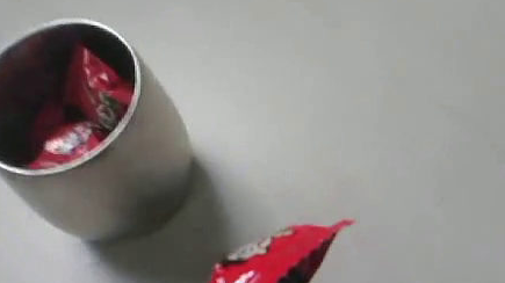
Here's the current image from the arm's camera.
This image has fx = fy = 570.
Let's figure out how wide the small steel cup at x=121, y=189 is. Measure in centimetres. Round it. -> 7
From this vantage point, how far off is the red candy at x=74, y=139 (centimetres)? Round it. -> 22
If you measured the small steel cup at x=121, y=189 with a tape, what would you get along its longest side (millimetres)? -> 96
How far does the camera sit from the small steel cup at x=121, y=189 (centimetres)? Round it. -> 22
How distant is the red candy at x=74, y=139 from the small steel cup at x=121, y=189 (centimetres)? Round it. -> 3
